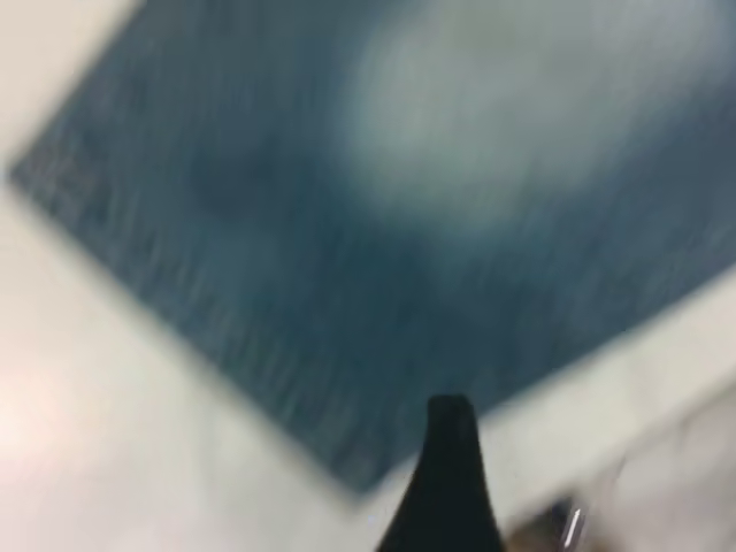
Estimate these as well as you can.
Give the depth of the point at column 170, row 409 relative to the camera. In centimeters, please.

About 21.7 cm.

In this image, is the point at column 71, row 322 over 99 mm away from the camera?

Yes.

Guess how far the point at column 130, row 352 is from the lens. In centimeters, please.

About 21.3 cm.

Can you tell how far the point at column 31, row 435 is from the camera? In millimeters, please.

About 210 mm.

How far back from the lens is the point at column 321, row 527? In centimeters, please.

About 22.8 cm.

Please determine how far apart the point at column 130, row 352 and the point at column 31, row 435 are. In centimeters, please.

About 3.7 cm.

